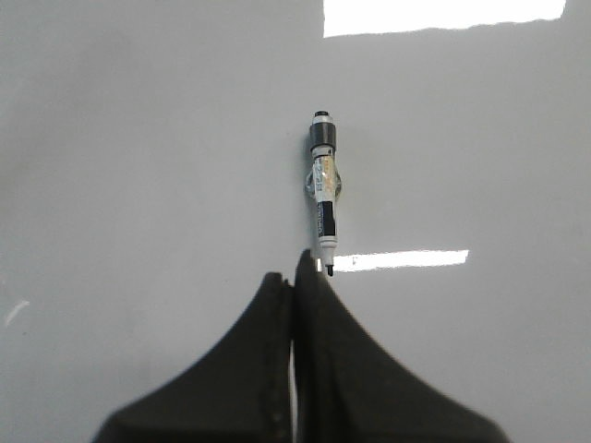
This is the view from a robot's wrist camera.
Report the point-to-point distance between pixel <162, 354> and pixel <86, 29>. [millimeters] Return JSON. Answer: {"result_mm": 286}
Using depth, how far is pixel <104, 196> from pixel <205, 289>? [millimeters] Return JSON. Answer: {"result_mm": 114}
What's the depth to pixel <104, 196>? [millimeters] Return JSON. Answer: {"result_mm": 375}
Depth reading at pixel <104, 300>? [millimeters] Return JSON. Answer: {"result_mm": 361}
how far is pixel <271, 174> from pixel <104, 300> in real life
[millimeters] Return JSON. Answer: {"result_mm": 166}
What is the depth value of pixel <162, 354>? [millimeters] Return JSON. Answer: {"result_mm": 356}
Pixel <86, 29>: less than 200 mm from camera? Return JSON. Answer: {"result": false}
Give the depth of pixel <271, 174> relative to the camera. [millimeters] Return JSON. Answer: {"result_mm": 382}
